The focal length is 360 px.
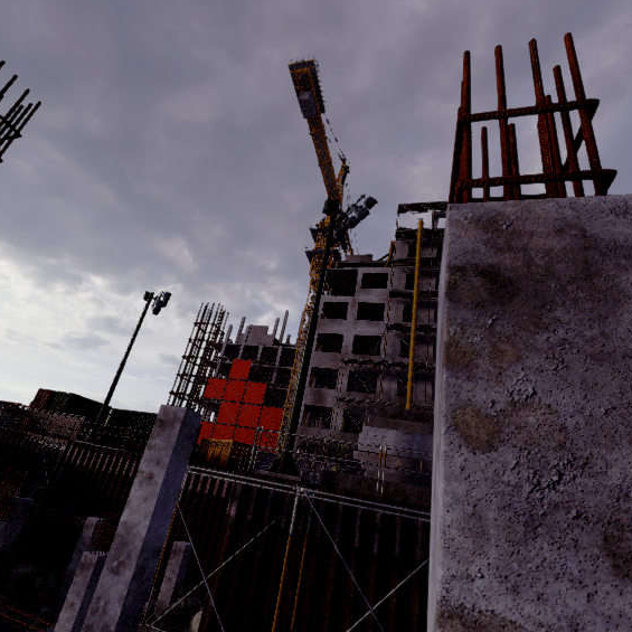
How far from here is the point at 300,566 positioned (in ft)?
29.5

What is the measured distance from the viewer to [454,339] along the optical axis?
112cm

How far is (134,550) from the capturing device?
19.1 feet

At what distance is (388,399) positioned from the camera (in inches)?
1342

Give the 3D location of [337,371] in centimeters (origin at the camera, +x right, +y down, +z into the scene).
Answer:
(230, 623, 3913)

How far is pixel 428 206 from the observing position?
141ft

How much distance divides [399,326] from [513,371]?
35486 millimetres

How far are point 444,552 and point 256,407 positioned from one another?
62.5 m

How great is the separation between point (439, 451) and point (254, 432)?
61471 mm

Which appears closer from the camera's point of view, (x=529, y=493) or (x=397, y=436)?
(x=529, y=493)

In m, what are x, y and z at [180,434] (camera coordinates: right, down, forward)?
(-2.60, 2.29, 6.72)

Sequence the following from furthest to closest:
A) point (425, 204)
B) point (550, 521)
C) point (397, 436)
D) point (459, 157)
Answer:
1. point (425, 204)
2. point (397, 436)
3. point (459, 157)
4. point (550, 521)

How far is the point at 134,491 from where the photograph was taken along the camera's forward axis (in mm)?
6307

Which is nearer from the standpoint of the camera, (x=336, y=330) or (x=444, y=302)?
(x=444, y=302)

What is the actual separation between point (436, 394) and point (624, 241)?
785 millimetres

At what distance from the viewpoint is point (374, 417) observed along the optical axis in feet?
45.8

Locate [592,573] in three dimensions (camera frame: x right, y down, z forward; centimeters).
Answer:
(61, 57, 79)

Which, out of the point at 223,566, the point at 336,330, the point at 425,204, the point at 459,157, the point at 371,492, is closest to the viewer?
the point at 459,157

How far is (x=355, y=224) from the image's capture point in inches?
619

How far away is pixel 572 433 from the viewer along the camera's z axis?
3.05ft

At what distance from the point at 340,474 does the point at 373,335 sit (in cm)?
2736

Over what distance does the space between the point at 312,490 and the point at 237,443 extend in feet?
43.7
